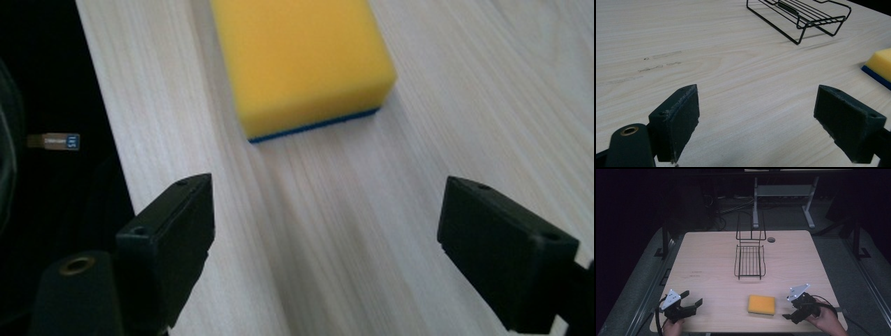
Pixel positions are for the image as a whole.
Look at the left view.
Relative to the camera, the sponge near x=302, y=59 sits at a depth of 13 centimeters.
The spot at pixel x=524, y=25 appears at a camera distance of 17 centimeters.
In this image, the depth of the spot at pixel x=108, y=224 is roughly 23 centimeters.
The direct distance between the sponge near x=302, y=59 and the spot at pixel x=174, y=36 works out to 9 centimeters.
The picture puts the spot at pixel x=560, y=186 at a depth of 15 centimeters.
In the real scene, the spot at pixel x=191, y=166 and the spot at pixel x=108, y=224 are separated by 13 centimeters, point to point.
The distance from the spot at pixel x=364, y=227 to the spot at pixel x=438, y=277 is 4 centimeters.
